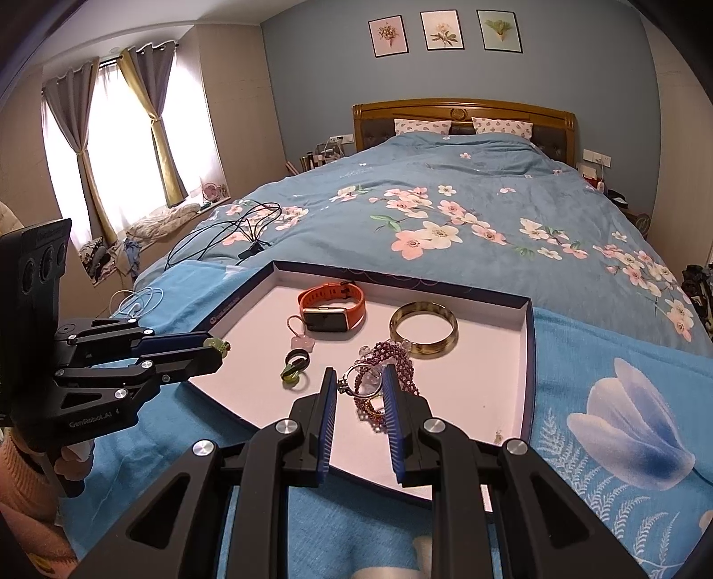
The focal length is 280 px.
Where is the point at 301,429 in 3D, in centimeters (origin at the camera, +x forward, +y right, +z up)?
(7.8, -1.8, -3.7)

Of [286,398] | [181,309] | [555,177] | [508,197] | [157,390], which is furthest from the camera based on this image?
[555,177]

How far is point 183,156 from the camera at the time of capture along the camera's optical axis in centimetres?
185.9

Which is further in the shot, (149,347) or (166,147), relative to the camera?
(166,147)

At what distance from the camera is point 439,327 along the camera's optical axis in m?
0.24

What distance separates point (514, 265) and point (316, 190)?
2.757ft

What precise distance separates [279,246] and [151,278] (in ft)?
1.94

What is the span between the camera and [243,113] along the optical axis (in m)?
1.95

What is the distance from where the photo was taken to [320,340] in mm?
253

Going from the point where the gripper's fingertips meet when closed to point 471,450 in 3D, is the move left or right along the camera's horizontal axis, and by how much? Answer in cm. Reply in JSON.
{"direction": "right", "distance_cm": 3.2}

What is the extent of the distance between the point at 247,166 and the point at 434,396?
272.7 cm

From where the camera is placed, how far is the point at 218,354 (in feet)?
0.50

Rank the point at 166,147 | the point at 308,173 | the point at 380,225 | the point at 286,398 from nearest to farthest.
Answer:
the point at 286,398, the point at 380,225, the point at 308,173, the point at 166,147

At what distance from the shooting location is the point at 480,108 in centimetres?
143.8

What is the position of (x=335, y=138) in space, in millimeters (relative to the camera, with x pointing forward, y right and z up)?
(2202, -211, 1590)

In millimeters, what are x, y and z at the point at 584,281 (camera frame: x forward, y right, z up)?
(384, 429, 52)

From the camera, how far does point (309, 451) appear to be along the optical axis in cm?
7.2

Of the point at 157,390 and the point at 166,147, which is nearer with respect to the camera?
the point at 157,390

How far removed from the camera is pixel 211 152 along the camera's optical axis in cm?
191.9

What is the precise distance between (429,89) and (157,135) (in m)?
2.32

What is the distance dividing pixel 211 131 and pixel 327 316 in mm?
2504

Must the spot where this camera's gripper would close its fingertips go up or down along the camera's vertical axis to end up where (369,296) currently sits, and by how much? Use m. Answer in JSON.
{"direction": "up", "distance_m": 0.049}

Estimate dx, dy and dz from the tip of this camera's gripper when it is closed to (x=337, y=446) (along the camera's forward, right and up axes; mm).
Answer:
(42, -15, -58)

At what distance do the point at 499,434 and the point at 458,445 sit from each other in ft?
0.39

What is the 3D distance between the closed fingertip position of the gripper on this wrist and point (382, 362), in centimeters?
7.3

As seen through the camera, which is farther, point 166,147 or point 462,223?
point 166,147

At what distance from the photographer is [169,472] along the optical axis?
0.05 meters
